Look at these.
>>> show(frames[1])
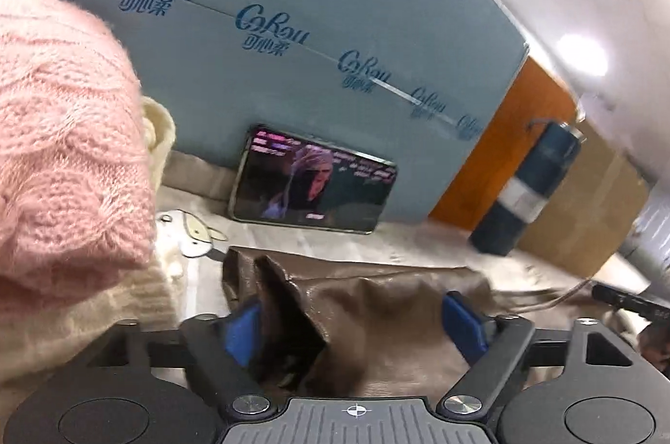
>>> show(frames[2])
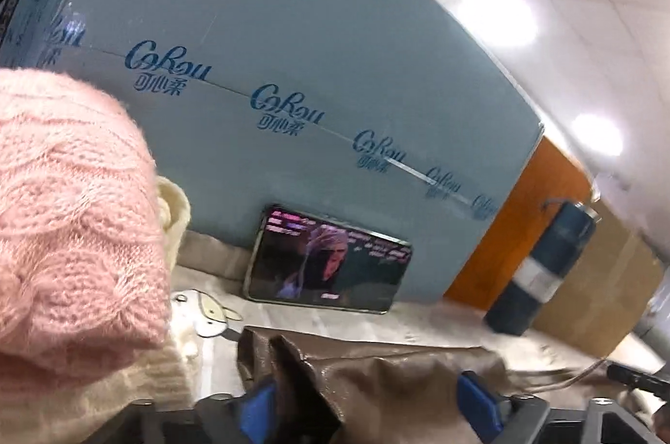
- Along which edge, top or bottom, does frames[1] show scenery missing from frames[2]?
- Bottom.
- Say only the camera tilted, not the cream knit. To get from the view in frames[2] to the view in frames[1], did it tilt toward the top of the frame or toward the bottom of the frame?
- Toward the bottom of the frame.
